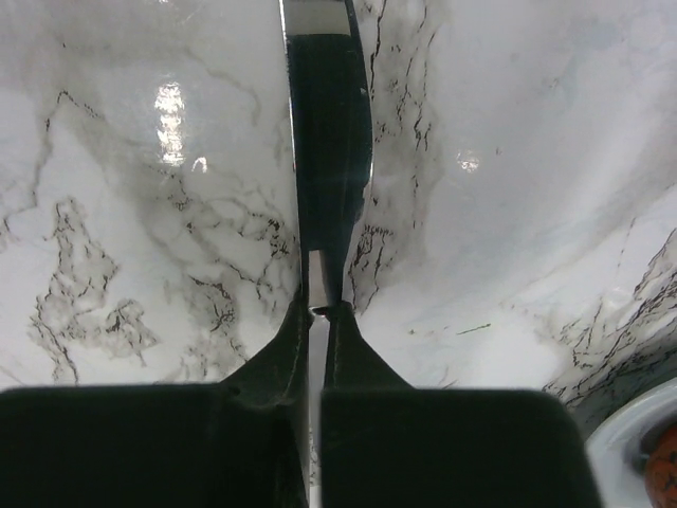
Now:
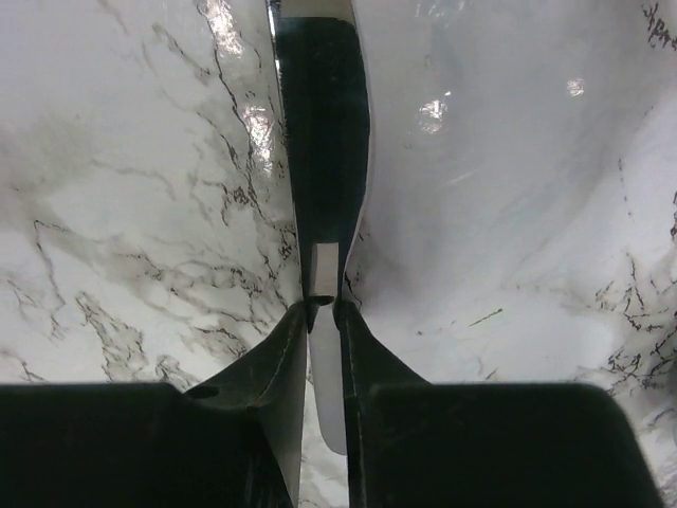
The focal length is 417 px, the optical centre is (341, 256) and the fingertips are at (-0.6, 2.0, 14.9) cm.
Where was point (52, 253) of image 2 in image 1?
[60, 138]
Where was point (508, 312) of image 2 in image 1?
[493, 328]
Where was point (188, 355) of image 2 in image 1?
[162, 306]
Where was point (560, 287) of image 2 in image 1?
[542, 314]
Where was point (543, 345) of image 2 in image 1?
[503, 365]
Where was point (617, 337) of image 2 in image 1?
[559, 368]
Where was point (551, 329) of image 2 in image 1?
[517, 351]
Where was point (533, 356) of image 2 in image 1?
[491, 373]
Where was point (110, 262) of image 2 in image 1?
[132, 172]
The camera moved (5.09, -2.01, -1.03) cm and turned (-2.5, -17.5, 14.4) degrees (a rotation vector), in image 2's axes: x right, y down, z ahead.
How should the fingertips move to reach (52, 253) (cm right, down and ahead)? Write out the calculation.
In image 1: (60, 138)
Lens distortion: small
With the camera's turn undone = (60, 138) rotated by (2.5, 17.5, -14.4) degrees = (196, 186)
Disparity in x = 196 - 52 = 144 px
Pixels from centre = 196 - 341 = -145 px
Depth = (focal length * move right - pixels from centre * move ahead) / disparity = (417 * 5.09 - (-145) * (-1.03)) / 144 = (2122.53 - 149.35) / 144 = 1973.18 / 144 = 13.7 cm
Right of the camera = (x - centre x) * depth / focal length = (52 - 341) * 13.7 / 417 = -9.5 cm
Down from the camera = (y - centre y) * depth / focal length = (253 - 256) * 13.7 / 417 = -0.1 cm
From the fingertips = (right, down, depth) - fingertips = (-9.5, -0.1, 13.7) - (-0.6, 2.0, 14.9) = (-8.9, -2.1, -1.2) cm
Between the fingers? no
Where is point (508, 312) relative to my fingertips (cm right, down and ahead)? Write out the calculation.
In image 1: (493, 328)
Lens distortion: small
With the camera's turn undone = (493, 328) rotated by (2.5, 17.5, -14.4) degrees = (673, 256)
Disparity in x = 673 - 508 = 165 px
Pixels from centre = 673 - 341 = 332 px
Depth = (focal length * move right - pixels from centre * move ahead) / disparity = (417 * 5.09 - 332 * (-1.03)) / 165 = (2122.53 - (-341.96)) / 165 = 2464.49 / 165 = 14.9 cm
Right of the camera = (x - centre x) * depth / focal length = (508 - 341) * 14.9 / 417 = 6.0 cm
Down from the camera = (y - centre y) * depth / focal length = (312 - 256) * 14.9 / 417 = 2.0 cm
From the fingertips = (right, down, depth) - fingertips = (6.0, 2.0, 14.9) - (-0.6, 2.0, 14.9) = (6.6, 0.0, 0.0) cm
Between the fingers? no
